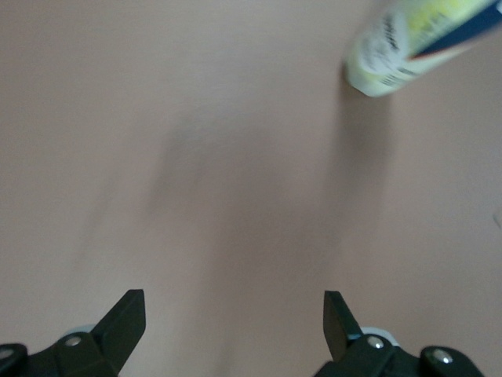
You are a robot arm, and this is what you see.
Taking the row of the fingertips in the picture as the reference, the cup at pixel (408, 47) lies above it.
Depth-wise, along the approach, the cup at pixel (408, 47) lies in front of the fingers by 0.132m.
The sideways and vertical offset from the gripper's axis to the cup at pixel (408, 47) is 0.154m to the right and 0.185m up.
